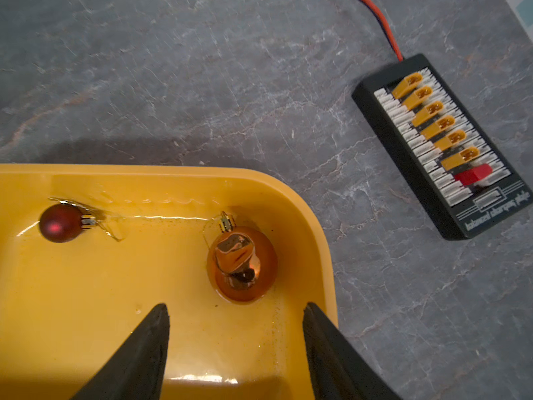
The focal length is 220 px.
Question: State whether the orange-gold ball seen at (241, 265) lies to the right or left of the charging board seen at (442, 145) as seen in the image.
Answer: left

Question: Considering only the vertical axis of the image, is the charging board seen at (442, 145) down or up from the orange-gold ball seen at (241, 265)?
Answer: up

